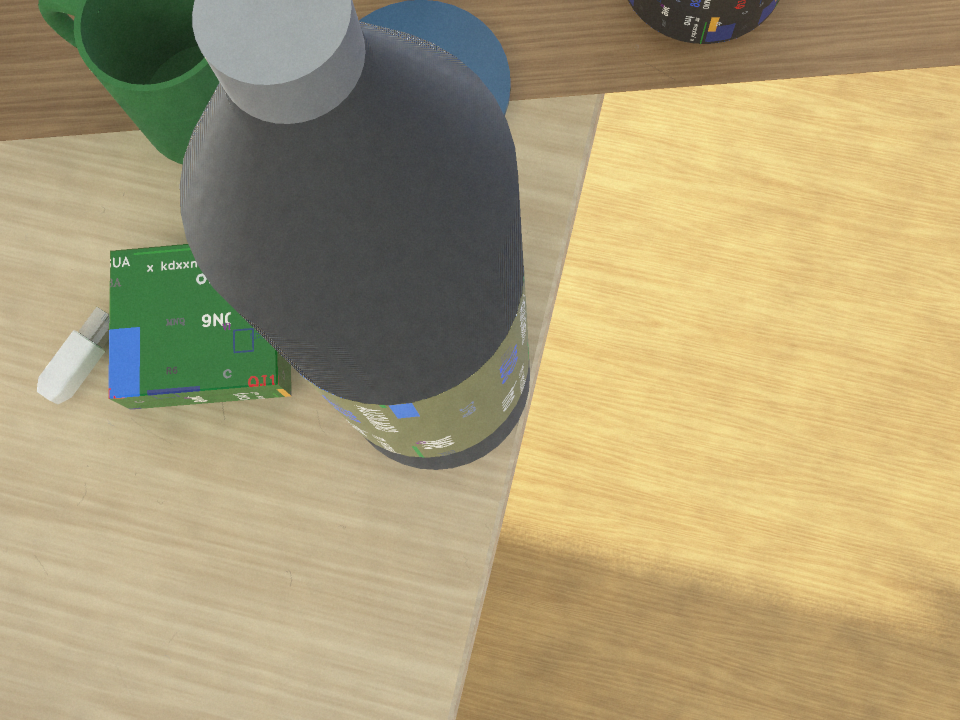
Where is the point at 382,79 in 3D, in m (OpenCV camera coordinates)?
(-0.020, -0.059, 0.223)

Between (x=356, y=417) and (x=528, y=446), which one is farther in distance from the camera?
(x=528, y=446)

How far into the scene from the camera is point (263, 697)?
18.52 inches

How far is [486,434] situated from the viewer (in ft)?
1.461

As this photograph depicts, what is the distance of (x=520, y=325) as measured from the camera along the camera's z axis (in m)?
0.366

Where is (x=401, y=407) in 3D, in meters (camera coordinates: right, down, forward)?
(-0.025, 0.015, 0.344)

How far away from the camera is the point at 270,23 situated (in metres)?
0.197

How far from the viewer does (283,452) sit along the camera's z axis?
1.626ft

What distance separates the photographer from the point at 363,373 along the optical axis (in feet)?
0.968

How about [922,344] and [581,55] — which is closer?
[581,55]

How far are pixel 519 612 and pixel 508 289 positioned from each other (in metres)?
1.052

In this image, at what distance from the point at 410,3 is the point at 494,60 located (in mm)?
54

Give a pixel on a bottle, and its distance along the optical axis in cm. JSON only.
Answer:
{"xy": [364, 221], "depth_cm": 23.6}

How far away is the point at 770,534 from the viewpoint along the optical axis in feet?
4.294

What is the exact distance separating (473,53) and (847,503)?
96.2 centimetres

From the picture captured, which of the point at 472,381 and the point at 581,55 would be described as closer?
the point at 472,381

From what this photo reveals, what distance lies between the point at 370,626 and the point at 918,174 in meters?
1.181

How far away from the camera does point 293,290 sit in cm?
25.2
